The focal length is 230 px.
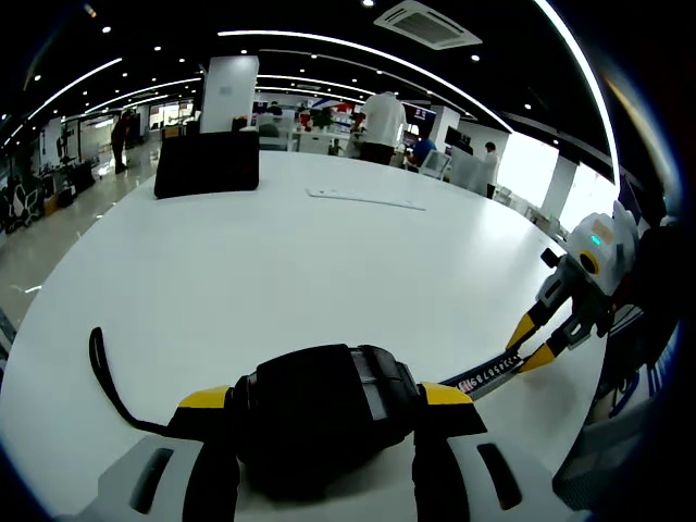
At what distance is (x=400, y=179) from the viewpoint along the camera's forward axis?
736 millimetres

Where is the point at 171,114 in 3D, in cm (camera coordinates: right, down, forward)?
(-402.5, -390.1, 349.2)

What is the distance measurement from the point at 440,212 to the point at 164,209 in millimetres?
608

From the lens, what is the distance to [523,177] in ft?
12.530

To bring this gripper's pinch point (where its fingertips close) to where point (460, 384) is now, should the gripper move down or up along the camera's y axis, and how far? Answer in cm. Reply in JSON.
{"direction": "down", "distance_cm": 3.5}

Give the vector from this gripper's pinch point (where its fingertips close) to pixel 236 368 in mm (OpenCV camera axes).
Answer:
(-75, 8, 29)

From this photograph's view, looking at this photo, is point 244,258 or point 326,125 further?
point 326,125

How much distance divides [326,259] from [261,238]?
0.088 meters

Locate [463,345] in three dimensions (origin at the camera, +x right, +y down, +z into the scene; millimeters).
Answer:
(128, 71, 199)

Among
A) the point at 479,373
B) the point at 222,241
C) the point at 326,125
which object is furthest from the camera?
the point at 326,125

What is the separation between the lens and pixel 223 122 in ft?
11.889

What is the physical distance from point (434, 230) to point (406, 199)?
16.2 centimetres

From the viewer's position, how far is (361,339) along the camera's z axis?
188 mm

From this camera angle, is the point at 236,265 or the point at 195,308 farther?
the point at 236,265

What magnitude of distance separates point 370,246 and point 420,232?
13.6cm

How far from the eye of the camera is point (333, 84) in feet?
15.969

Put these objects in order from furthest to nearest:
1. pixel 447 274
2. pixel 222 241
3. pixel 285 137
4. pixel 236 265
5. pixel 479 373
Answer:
pixel 285 137 > pixel 447 274 > pixel 222 241 > pixel 236 265 > pixel 479 373

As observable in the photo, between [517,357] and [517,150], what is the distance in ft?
21.457

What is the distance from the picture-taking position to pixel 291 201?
1.276 ft

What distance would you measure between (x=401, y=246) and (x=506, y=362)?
0.716 ft

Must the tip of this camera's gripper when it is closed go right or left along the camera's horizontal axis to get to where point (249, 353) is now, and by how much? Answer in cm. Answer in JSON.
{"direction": "left", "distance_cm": 6.8}

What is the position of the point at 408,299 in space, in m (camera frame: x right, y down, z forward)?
(0.077, 0.027, 0.240)

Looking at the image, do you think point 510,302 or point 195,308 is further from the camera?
point 510,302

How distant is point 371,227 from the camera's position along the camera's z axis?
36.2 cm

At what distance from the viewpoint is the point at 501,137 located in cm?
417.3

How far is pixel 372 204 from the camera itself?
45.2cm

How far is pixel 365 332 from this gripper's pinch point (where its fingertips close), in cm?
8.3
